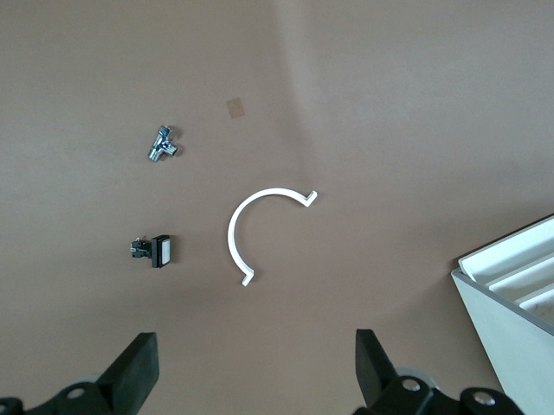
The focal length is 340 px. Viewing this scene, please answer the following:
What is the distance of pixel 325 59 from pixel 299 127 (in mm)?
115

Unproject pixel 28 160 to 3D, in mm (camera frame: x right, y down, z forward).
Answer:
(-415, -84, 550)

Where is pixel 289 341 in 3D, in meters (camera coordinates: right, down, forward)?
(0.018, 0.236, 0.603)

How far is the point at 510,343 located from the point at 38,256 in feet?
2.52

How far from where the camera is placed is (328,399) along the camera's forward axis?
62.0cm

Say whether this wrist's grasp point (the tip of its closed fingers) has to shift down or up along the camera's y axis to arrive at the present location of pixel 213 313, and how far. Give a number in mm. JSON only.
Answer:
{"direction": "down", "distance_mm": 119}

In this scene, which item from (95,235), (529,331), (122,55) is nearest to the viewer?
(529,331)

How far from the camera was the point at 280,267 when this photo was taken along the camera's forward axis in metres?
0.58

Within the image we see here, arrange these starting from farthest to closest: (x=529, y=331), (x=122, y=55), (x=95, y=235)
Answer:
(x=95, y=235)
(x=122, y=55)
(x=529, y=331)

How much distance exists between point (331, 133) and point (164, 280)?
0.38 m

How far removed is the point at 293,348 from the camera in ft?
1.99

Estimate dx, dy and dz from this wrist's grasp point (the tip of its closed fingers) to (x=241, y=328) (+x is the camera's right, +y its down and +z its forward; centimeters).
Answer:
(-5.9, 14.8, 43.4)

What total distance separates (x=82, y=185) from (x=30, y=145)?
103 mm

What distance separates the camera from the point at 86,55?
20.83 inches

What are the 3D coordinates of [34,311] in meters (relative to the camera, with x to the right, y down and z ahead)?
(-0.433, 0.178, 0.587)

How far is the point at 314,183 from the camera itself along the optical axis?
0.56 m

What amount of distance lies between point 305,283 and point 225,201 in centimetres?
19.9

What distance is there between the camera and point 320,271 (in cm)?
58.6

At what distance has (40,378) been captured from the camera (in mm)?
604

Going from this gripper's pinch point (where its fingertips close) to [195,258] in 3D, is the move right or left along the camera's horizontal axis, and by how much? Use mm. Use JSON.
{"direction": "left", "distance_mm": 135}

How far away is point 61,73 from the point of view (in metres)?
0.53

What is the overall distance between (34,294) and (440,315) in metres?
0.72

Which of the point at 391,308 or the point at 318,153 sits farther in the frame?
the point at 391,308

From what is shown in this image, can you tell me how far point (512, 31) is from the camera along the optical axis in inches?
21.09

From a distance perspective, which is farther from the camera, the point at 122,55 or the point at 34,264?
the point at 34,264

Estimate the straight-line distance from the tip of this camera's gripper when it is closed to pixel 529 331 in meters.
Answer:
0.42
